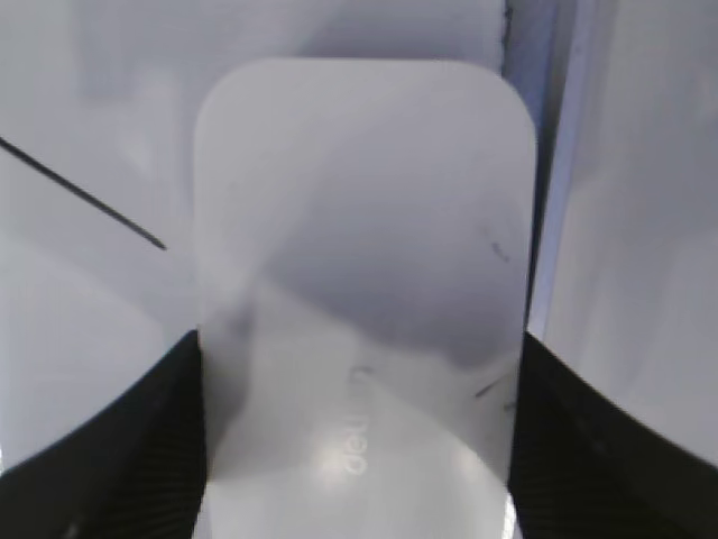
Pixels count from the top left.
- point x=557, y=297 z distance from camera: 150 millimetres.
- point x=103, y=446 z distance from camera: 76 millimetres.
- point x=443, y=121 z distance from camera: 97 millimetres.
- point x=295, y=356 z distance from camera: 104 millimetres.
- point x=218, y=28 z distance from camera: 118 millimetres.
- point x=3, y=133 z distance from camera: 122 millimetres.
